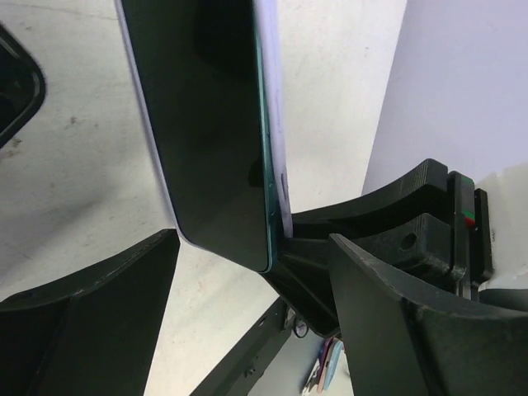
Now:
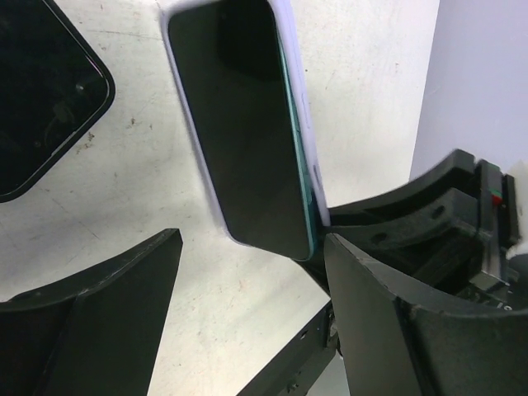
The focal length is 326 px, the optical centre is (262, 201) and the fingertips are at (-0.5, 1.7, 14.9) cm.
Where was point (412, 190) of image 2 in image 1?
[380, 202]
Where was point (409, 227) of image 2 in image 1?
[378, 251]
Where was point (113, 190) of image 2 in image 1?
[49, 203]
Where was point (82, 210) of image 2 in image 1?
[8, 230]
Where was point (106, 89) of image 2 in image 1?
[33, 85]
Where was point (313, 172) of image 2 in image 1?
[279, 181]
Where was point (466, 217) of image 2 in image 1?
[439, 252]
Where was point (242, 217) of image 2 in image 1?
[199, 222]
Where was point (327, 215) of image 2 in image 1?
[290, 226]
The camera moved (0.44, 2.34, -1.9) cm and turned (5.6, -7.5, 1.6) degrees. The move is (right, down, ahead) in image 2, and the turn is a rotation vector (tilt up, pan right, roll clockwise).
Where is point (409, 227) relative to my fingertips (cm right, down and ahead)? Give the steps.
Match in image 1: (378, 251)
Lens distortion: small
Corrected for the turn = (378, 251) rotated by (-5.6, 7.5, -1.6) degrees = (434, 284)
Disparity in y = 284 - 227 = 57 px
Pixels from centre = 284 - 201 = 83 px
Depth = (focal length * move down - pixels from centre * move ahead) / disparity = (326 * 2.34 - 83 * (-1.9)) / 57 = (762.84 - (-157.7)) / 57 = 920.54 / 57 = 16.1 cm
Right of the camera = (x - centre x) * depth / focal length = (409 - 262) * 16.1 / 326 = 7.3 cm
Down from the camera = (y - centre y) * depth / focal length = (227 - 201) * 16.1 / 326 = 1.3 cm
From the fingertips = (right, down, depth) - fingertips = (7.3, 1.3, 16.1) - (-0.5, 1.7, 14.9) = (7.8, -0.4, 1.2) cm
Would the fingertips close on that exact spot? no
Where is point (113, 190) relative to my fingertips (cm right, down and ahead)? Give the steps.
Match in image 1: (49, 203)
Lens distortion: small
Corrected for the turn = (49, 203) rotated by (-5.6, 7.5, -1.6) degrees = (105, 239)
Disparity in y = 239 - 190 = 49 px
Pixels from centre = 239 - 201 = 38 px
Depth = (focal length * move down - pixels from centre * move ahead) / disparity = (326 * 2.34 - 38 * (-1.9)) / 49 = (762.84 - (-72.2)) / 49 = 835.04 / 49 = 17.0 cm
Right of the camera = (x - centre x) * depth / focal length = (113 - 262) * 17.0 / 326 = -7.8 cm
Down from the camera = (y - centre y) * depth / focal length = (190 - 201) * 17.0 / 326 = -0.6 cm
From the fingertips = (right, down, depth) - fingertips = (-7.8, -0.6, 17.0) - (-0.5, 1.7, 14.9) = (-7.3, -2.3, 2.1) cm
Would the fingertips close on that exact spot? no
